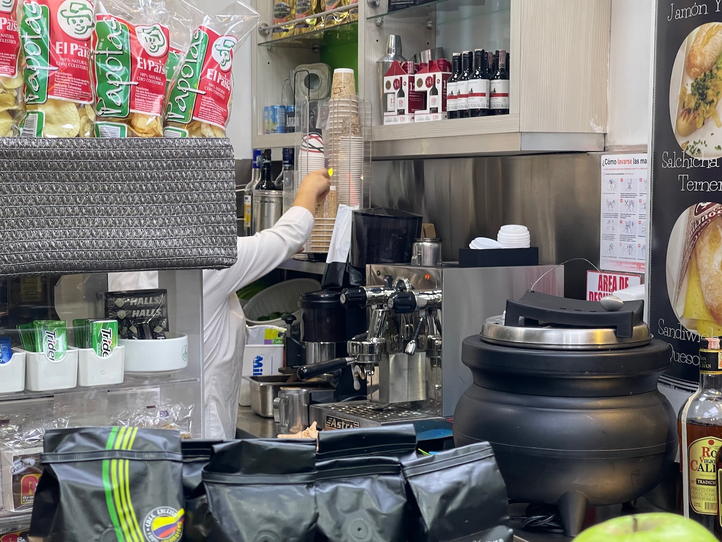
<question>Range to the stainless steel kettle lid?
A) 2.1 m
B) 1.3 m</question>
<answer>A</answer>
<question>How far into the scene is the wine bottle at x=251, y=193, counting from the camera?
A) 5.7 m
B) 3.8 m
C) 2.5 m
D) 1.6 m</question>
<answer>B</answer>
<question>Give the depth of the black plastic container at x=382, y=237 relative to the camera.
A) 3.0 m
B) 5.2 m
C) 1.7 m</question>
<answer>A</answer>
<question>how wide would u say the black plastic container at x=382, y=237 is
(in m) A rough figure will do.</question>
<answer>0.2 m</answer>
